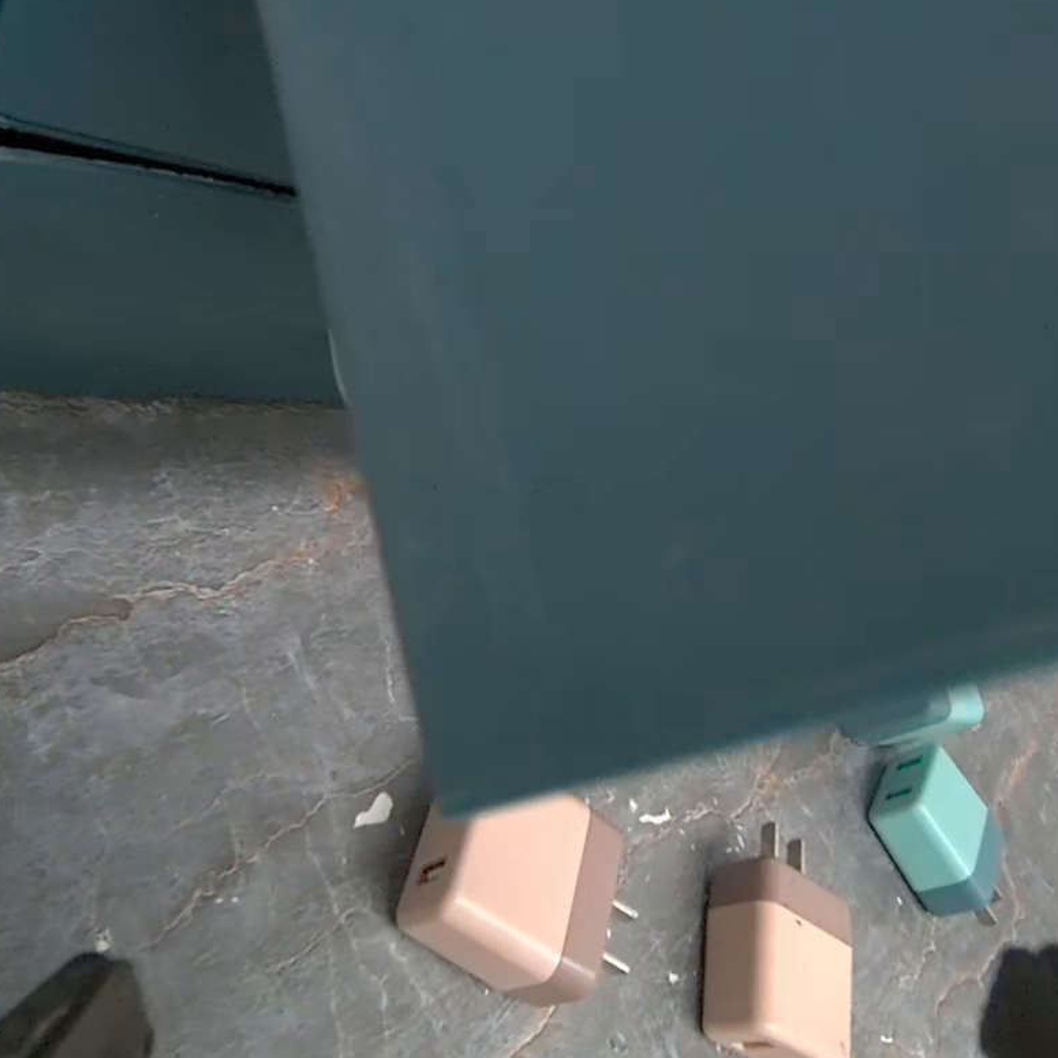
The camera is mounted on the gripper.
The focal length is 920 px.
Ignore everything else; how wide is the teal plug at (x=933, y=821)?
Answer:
Maybe 1.7 in.
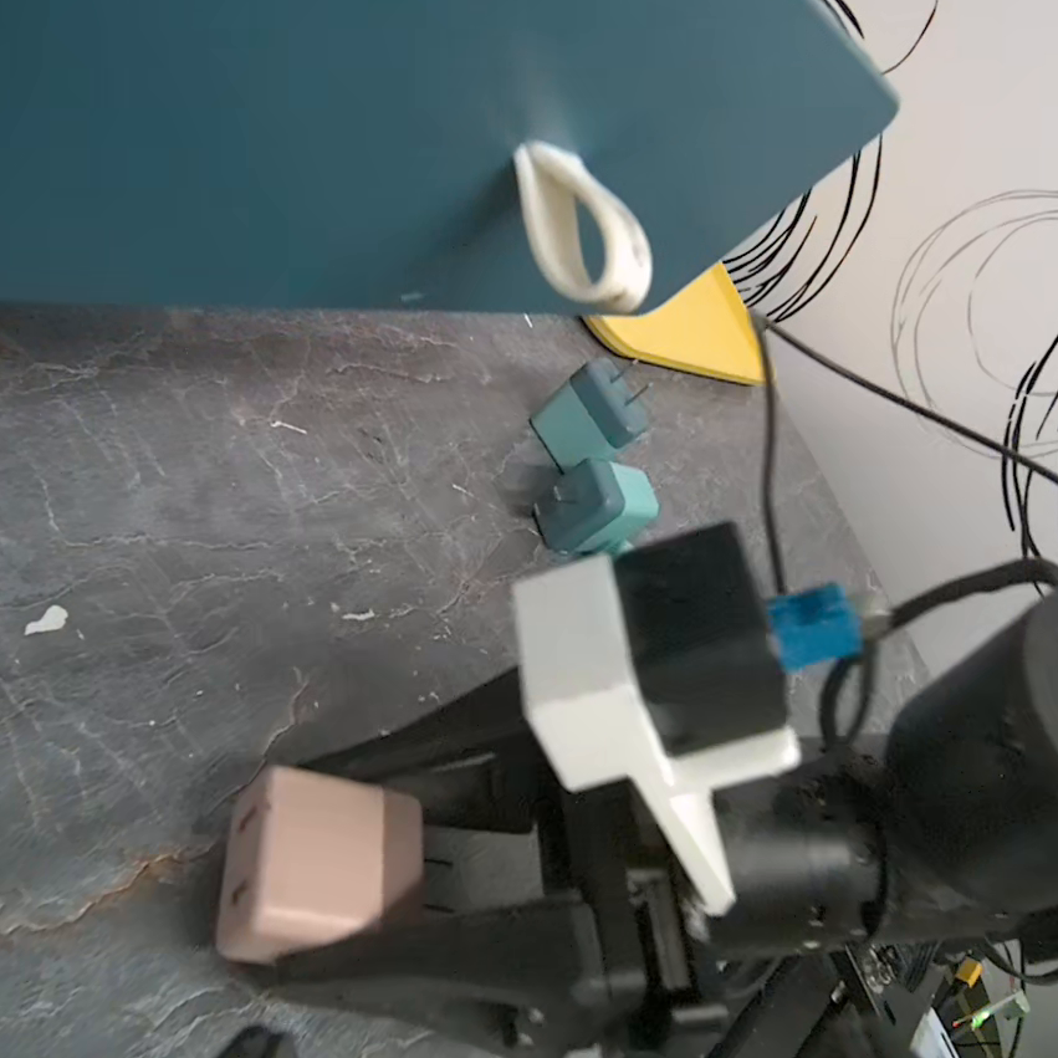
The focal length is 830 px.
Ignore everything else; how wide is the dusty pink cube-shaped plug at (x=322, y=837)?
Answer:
Maybe 1.9 in.
